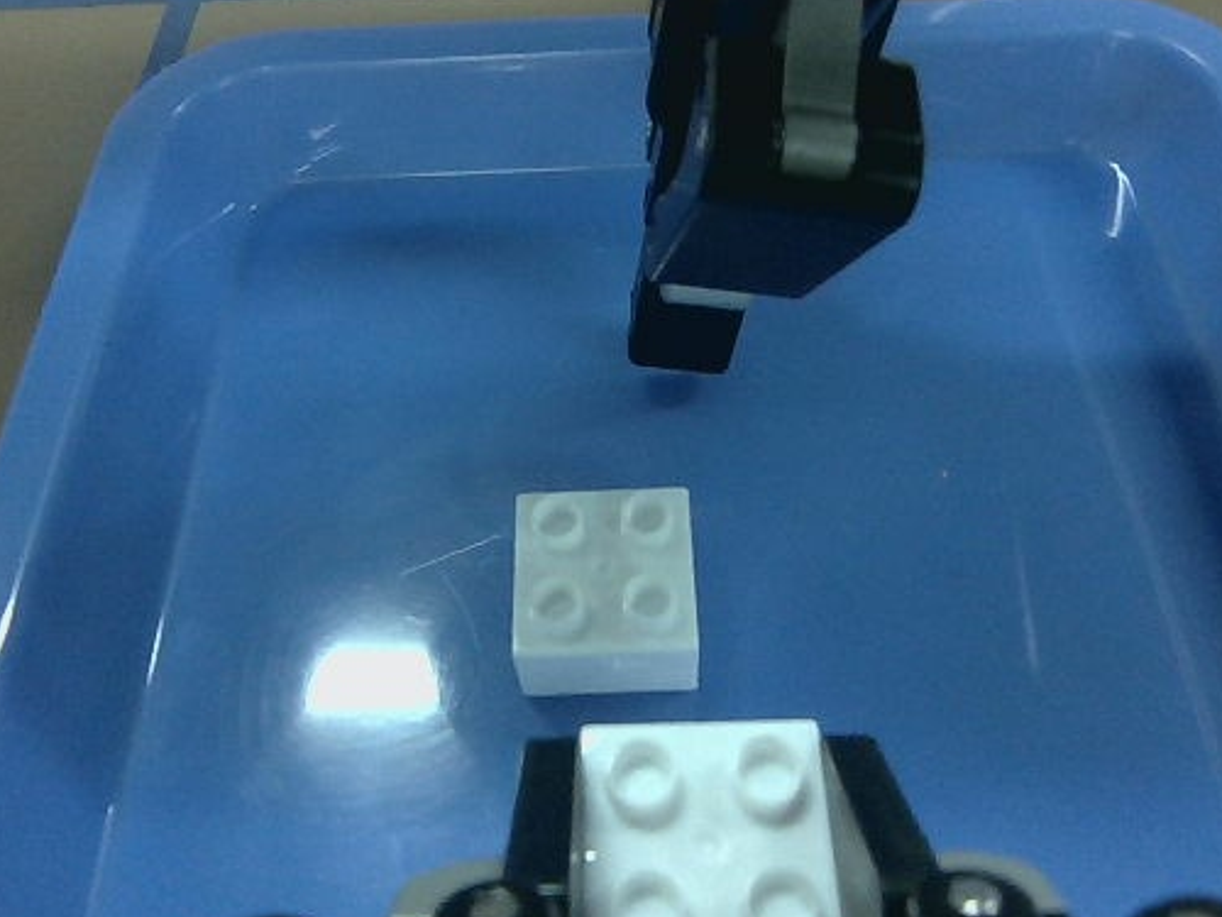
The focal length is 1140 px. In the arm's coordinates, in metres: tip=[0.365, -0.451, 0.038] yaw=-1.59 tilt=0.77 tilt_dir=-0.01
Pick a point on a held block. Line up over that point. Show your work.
Held block: pixel (702, 813)
Spot straight below the gripper: (699, 808)
Gap right in the picture ≈ -0.001 m
Gap up in the picture ≈ -0.007 m
Picture right, in the arm's axes = (cos(yaw), sin(yaw)) = (cos(-1.59), sin(-1.59)) = (-0.019, -1.000)
Picture up, in the arm's axes = (-sin(yaw), cos(yaw)) = (1.000, -0.019)
Move = gap right × picture right + gap up × picture up = -0.001 × (-0.019, -1.000) + (-0.007) × (1.000, -0.019) = (-0.007, 0.001) m
New position = tip + move = (0.365, -0.451) + (-0.007, 0.001) = (0.358, -0.450) m
Length of the move = √((-0.007)² + 0.001²) = 0.007 m
Lined up to begin with (within 0.02 m)? 0.007 < 0.02, so yes
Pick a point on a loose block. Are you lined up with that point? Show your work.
Loose block: pixel (604, 588)
Spot straight below the gripper: (699, 808)
Gap right in the picture ≈ -0.013 m
Gap up in the picture ≈ 0.043 m
Picture right, in the arm's axes = (cos(yaw), sin(yaw)) = (cos(-1.59), sin(-1.59)) = (-0.019, -1.000)
Picture up, in the arm's axes = (-sin(yaw), cos(yaw)) = (1.000, -0.019)
Move = gap right × picture right + gap up × picture up = -0.013 × (-0.019, -1.000) + 0.043 × (1.000, -0.019) = (0.043, 0.012) m
New position = tip + move = (0.365, -0.451) + (0.043, 0.012) = (0.408, -0.439) m
Length of the move = √(0.043² + 0.012²) = 0.045 m
Lined up (within 0.02 m)? 0.045 ≥ 0.02, so no
